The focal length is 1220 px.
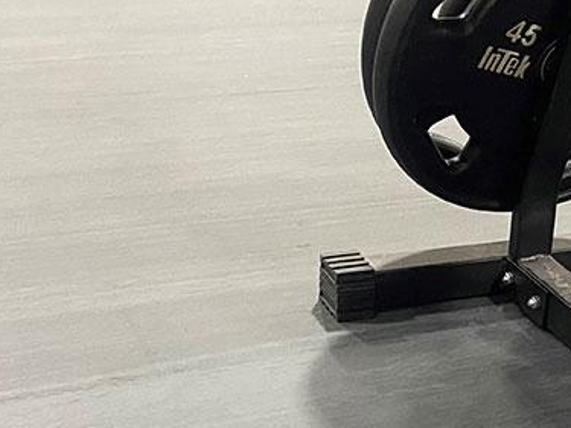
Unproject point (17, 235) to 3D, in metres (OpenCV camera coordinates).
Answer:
(-0.33, 0.03, 1.57)

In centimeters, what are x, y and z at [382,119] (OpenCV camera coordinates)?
(10, -10, 124)

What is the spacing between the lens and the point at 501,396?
4.02 ft

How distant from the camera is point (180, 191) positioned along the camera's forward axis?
1.72 m

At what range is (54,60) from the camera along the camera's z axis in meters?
2.24

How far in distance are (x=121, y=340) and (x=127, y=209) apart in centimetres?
35

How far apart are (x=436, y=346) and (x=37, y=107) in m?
0.94

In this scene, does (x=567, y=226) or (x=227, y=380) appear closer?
(x=227, y=380)

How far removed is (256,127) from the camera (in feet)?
6.43

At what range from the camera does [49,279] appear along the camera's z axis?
4.81 ft

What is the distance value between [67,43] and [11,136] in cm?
49

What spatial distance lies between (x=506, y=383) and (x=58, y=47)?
1.33 metres

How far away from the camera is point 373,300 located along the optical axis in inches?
54.2

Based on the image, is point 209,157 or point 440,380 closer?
point 440,380

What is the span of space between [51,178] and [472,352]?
71 cm

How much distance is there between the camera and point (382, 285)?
137 cm

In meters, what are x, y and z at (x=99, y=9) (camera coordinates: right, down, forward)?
(-0.38, -0.42, 2.57)

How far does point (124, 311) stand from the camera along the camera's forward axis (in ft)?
4.59

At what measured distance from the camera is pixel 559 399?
122 centimetres

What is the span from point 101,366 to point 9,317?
150 millimetres

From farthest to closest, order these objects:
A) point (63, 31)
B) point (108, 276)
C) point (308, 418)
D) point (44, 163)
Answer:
point (63, 31)
point (44, 163)
point (108, 276)
point (308, 418)

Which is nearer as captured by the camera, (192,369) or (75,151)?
(192,369)

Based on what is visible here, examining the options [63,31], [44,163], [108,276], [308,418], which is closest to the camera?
[308,418]
